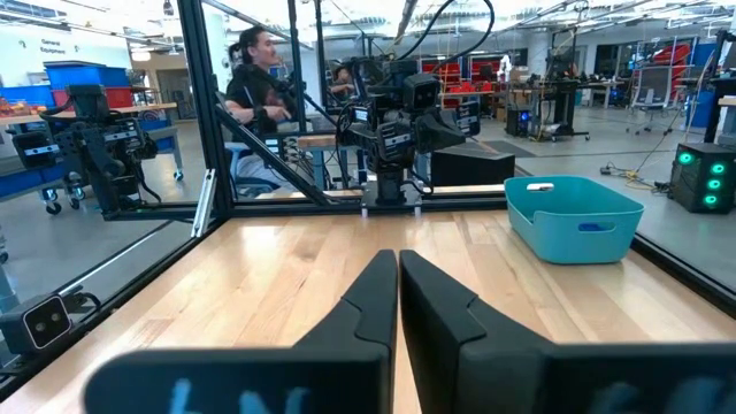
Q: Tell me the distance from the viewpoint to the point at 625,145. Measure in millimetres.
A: The camera is 4214 mm from the point at 625,145.
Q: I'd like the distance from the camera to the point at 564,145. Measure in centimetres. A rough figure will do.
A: Approximately 441 cm.
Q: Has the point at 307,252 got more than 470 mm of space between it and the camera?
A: Yes.
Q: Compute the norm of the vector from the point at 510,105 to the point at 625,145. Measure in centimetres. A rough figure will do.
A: Best guess: 138 cm.
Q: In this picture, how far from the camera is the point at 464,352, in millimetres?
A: About 63 mm.
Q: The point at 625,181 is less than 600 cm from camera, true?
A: Yes.
